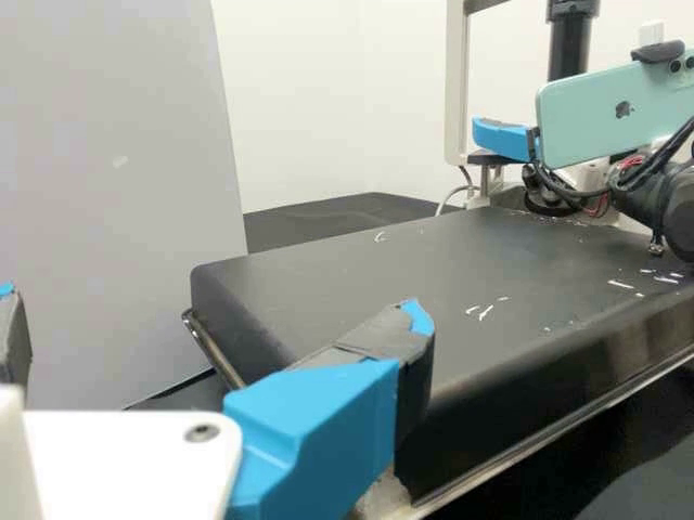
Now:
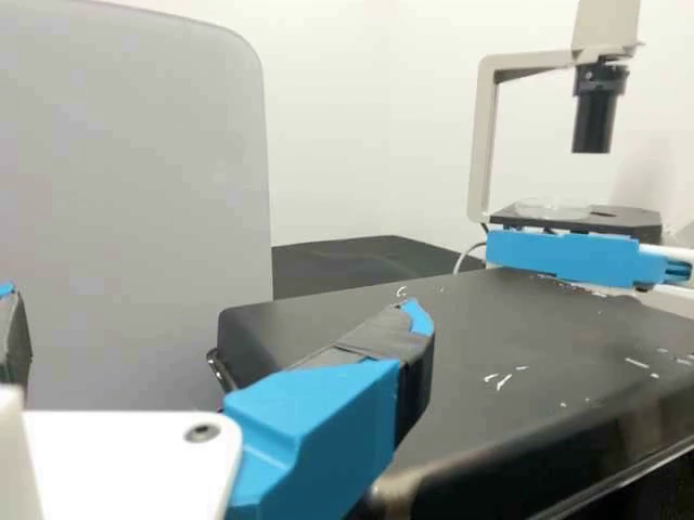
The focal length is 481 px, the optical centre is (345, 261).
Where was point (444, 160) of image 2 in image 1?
[418, 108]
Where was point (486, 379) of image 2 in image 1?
[468, 312]
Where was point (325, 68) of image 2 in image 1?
[289, 16]
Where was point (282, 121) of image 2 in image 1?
[247, 76]
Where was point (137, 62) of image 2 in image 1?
out of view
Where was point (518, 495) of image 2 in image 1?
[506, 421]
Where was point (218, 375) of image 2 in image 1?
[194, 333]
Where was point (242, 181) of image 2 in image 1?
[202, 130]
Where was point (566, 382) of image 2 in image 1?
[550, 309]
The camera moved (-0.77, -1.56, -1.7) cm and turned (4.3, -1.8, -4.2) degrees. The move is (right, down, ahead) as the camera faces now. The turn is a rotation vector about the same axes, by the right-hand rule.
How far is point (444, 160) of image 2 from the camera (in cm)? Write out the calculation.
Match in image 1: (418, 108)
Lens distortion: small
Corrected for the turn = (418, 108) rotated by (-4.3, 1.8, 4.2) degrees = (441, 152)
Shift in y = 152 - 160 = -8 px, too small to triangulate
Depth ≈ 128.7 cm
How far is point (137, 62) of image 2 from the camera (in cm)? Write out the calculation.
Match in image 1: out of view, so can't triangulate
Depth ≈ 38.9 cm
